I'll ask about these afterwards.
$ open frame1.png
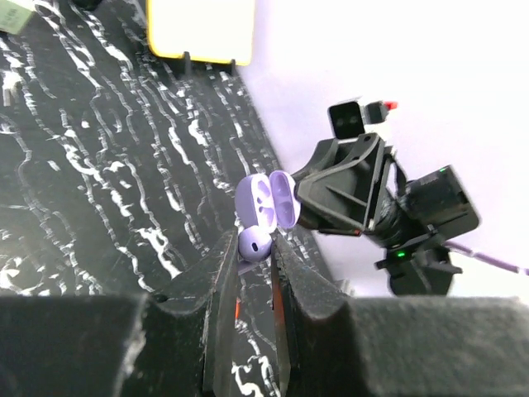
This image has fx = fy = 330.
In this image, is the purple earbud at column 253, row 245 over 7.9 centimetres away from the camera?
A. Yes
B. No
A
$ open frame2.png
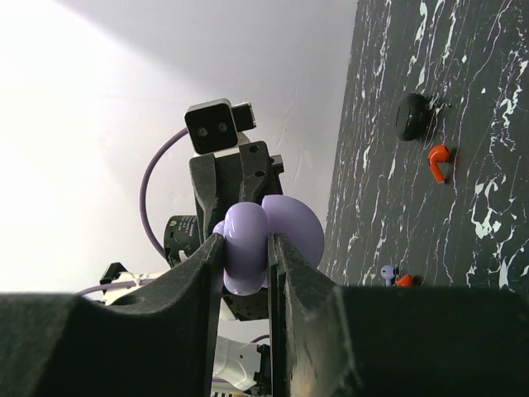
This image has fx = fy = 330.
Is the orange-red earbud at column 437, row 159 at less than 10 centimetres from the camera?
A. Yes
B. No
B
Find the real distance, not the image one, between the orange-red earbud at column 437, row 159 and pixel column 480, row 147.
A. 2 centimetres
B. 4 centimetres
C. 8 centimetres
B
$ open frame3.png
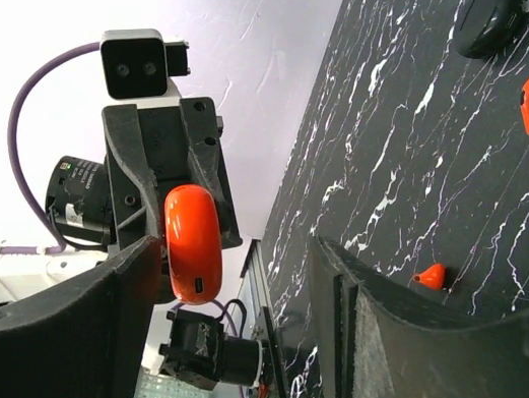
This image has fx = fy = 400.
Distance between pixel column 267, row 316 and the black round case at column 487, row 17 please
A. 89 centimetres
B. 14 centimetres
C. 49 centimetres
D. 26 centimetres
C
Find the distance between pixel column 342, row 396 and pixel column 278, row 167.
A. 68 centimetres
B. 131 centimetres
A
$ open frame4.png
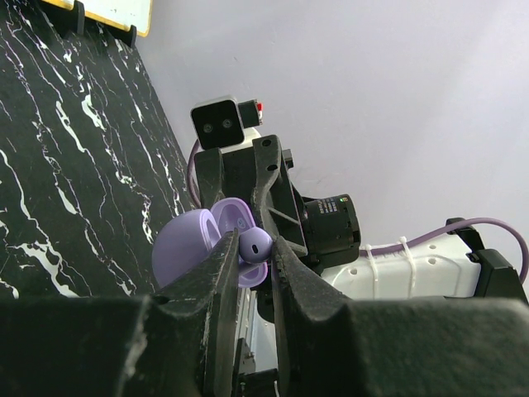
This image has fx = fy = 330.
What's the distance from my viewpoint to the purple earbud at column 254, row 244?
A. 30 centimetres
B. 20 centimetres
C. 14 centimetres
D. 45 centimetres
C
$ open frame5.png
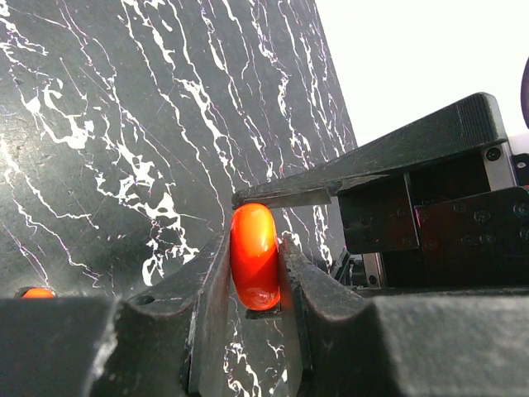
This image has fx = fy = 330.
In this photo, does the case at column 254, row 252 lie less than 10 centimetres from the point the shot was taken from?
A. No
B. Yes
A
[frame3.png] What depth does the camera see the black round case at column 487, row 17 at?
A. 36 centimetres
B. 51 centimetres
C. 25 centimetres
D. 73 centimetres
C
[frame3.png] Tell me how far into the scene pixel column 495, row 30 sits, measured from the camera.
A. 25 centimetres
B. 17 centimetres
A
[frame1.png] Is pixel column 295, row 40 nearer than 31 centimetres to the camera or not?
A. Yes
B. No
B
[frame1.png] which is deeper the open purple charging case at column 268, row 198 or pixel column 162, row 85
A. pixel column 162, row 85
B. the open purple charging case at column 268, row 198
A
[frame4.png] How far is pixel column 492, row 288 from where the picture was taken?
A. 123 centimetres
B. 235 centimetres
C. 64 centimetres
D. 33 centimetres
D
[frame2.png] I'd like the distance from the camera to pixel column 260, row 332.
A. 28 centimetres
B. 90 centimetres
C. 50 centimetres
B
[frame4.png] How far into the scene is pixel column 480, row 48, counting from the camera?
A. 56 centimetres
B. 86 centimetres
A
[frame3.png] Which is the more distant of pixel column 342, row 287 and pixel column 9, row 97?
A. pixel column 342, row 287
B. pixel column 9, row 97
B
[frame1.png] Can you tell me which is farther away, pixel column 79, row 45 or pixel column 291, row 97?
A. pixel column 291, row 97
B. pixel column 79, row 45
A
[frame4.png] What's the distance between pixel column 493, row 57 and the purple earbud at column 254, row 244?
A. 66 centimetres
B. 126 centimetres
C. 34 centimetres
A
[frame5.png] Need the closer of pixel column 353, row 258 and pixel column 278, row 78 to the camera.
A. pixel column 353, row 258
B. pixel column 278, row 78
B
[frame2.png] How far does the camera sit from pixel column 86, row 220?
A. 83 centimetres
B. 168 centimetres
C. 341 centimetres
A
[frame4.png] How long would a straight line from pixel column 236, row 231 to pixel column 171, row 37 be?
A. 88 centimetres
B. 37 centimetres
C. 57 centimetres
C
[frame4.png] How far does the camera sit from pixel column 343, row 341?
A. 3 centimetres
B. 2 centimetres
A
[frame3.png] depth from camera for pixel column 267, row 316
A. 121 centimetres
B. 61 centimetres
B
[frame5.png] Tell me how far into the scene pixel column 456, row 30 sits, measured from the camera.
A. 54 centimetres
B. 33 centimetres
A
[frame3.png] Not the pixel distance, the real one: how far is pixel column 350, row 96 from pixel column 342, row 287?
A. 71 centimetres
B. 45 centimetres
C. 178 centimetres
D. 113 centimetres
B
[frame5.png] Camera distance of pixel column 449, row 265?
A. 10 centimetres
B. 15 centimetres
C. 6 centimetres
B
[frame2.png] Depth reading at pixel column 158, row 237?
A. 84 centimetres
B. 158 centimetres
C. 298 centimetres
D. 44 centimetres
A
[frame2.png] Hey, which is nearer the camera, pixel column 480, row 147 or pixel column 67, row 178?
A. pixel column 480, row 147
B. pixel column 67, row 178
A
